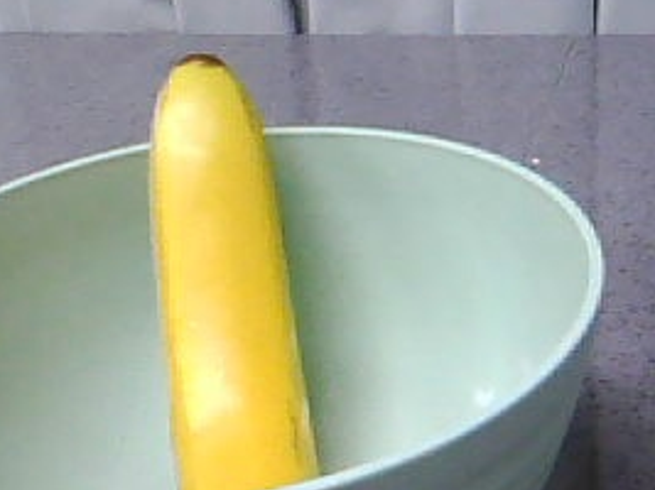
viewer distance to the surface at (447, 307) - 37.8 centimetres
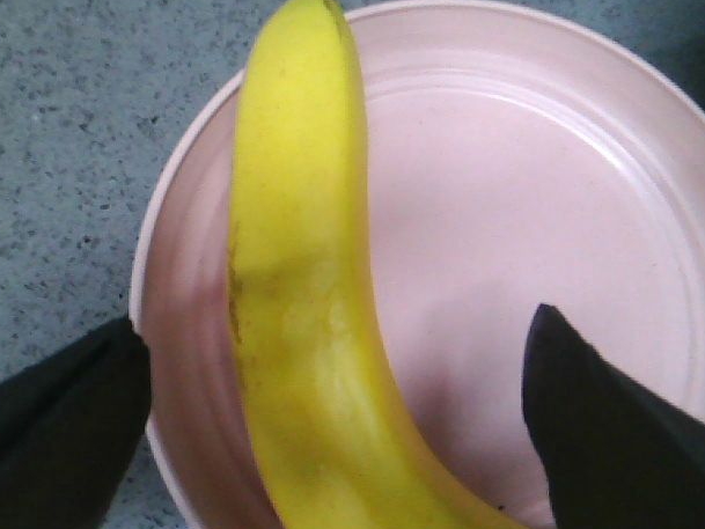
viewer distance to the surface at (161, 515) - 16.4 centimetres
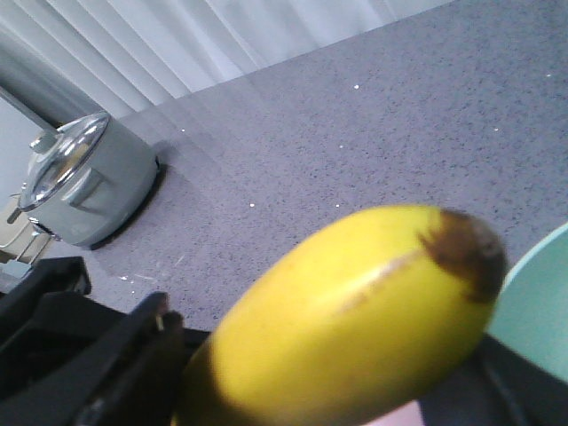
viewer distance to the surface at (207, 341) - 10.1 centimetres
